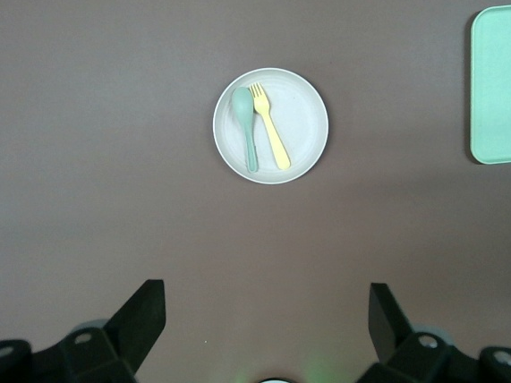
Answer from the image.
**how wide is the plate, more than 10 cm?**
yes

